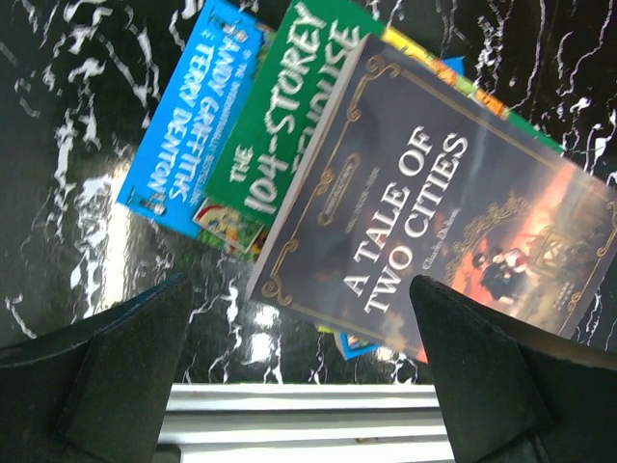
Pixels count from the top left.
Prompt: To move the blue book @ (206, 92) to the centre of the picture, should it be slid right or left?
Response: Right.

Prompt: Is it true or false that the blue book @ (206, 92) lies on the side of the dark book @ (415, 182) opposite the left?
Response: False.

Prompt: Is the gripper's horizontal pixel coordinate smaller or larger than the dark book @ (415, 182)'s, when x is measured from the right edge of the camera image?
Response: Larger.

